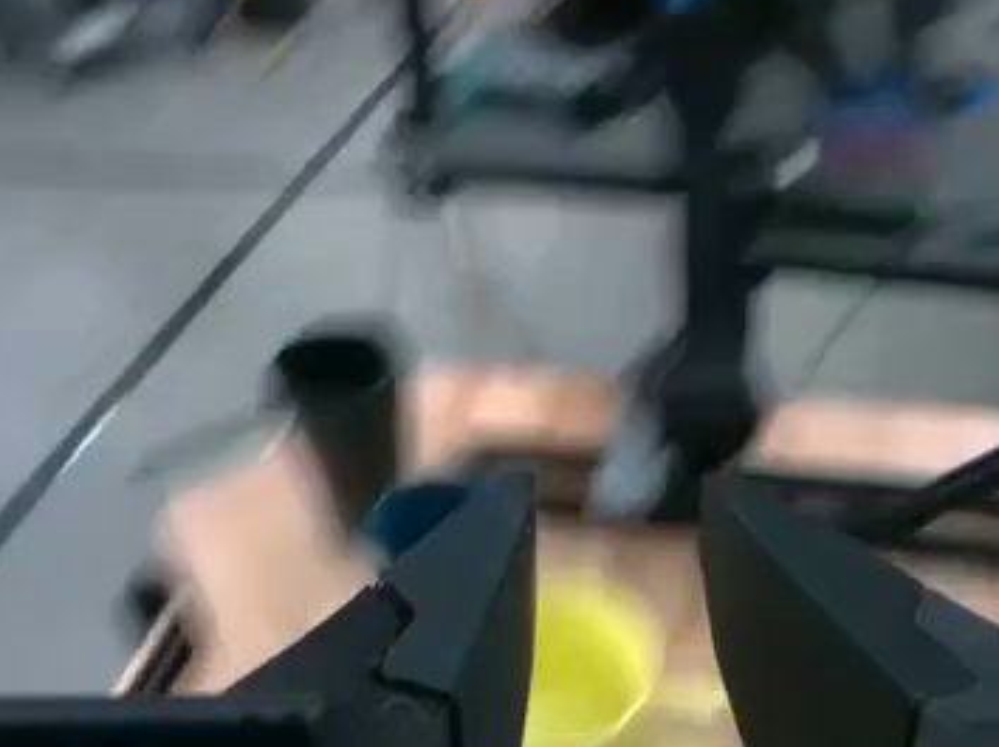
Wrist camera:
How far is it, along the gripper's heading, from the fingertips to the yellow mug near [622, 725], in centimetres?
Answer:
20.1 centimetres
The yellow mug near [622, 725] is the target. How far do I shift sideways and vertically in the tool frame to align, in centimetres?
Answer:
2.3 centimetres right; 21.6 centimetres down
